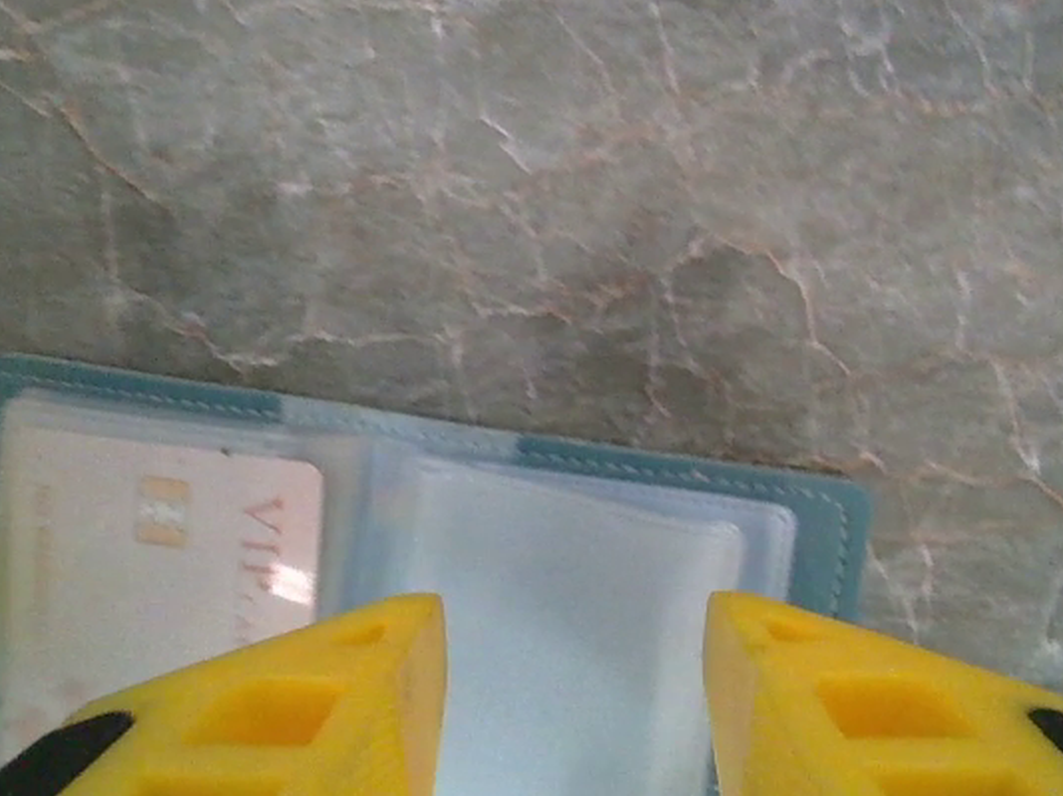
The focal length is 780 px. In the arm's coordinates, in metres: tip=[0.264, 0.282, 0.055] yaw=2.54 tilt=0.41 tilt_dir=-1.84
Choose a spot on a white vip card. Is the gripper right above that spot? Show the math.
White vip card: pixel (146, 560)
Where the gripper would land: (605, 532)
Gap right in the image ≈ -0.076 m
Gap up in the image ≈ -0.005 m
Image right, in the arm's axes = (cos(yaw), sin(yaw)) = (cos(2.54), sin(2.54)) = (-0.824, 0.566)
Image up, in the arm's axes = (-sin(yaw), cos(yaw)) = (-0.566, -0.824)
Move = gap right × image right + gap up × image up = -0.076 × (-0.824, 0.566) + (-0.005) × (-0.566, -0.824) = (0.065, -0.039) m
Goal = tip + move = (0.264, 0.282) + (0.065, -0.039) = (0.329, 0.243) m
Length of the move = √(0.065² + (-0.039)²) = 0.076 m
Lined up (within 0.02 m)? 0.076 ≥ 0.02, so no
